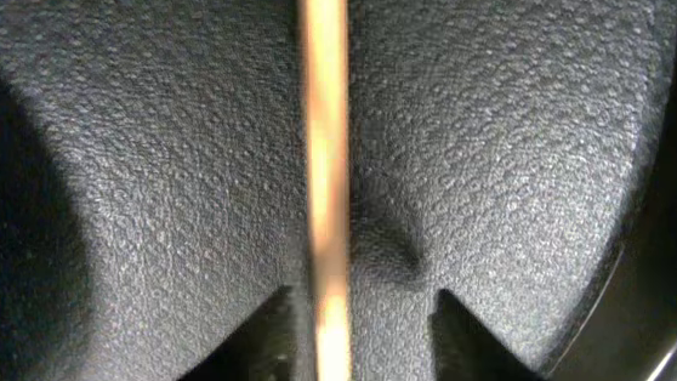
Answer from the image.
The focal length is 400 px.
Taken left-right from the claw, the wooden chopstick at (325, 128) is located 7mm left.
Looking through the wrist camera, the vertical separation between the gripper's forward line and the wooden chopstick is 43mm up.
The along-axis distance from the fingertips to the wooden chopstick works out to 7mm.
